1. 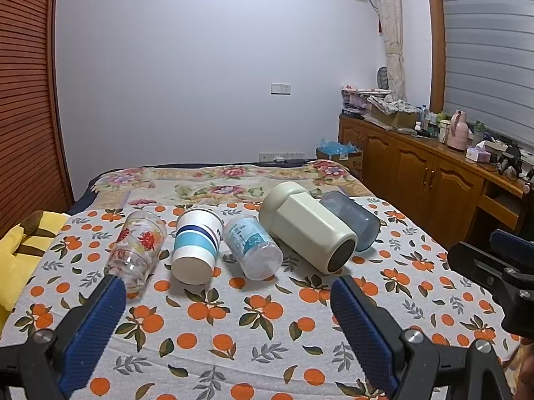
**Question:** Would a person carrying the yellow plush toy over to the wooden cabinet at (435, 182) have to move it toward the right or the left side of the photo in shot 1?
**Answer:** Right.

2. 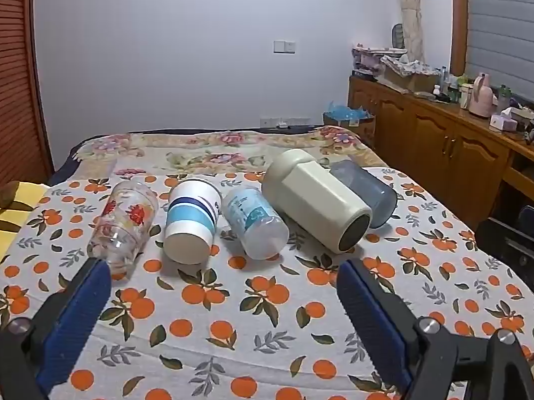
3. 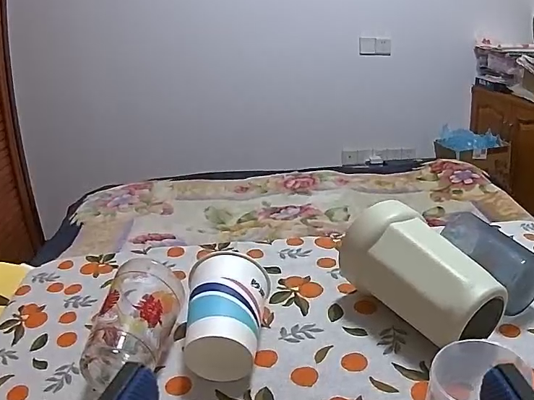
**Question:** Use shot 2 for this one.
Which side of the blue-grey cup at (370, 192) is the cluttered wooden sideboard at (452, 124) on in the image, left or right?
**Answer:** Right.

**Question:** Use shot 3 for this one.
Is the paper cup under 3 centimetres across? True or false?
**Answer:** False.

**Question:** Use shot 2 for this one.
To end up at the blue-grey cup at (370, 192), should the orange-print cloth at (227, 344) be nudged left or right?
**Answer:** Right.

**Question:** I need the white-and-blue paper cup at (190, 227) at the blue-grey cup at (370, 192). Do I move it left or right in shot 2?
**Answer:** Right.

